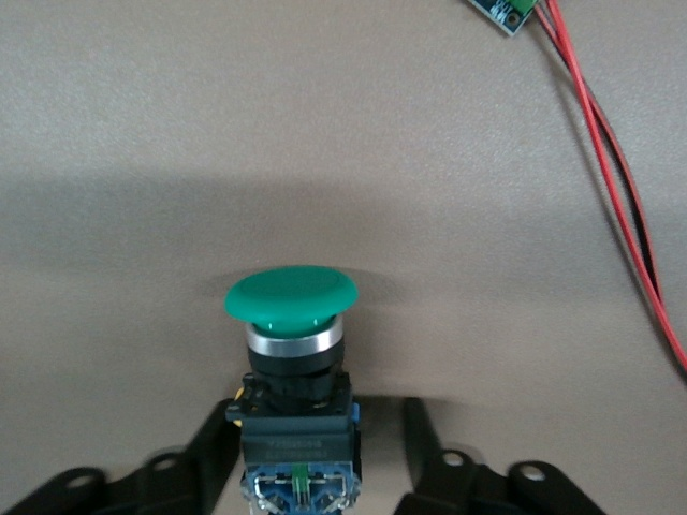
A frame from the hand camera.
Operator: Depth of the green-capped button located at [291, 295] from the viewer in cm? Number only.
Robot: 11.9
Operator: How far is point [213, 246] from where the picture was taken in cm? Number only.
Robot: 14.0
Operator: does the camera sit more than 8 cm from point [496, 158]
True or false?
Robot: True
Operator: How far away from the viewer does point [655, 238] sit in cm? Number only.
Robot: 13.7
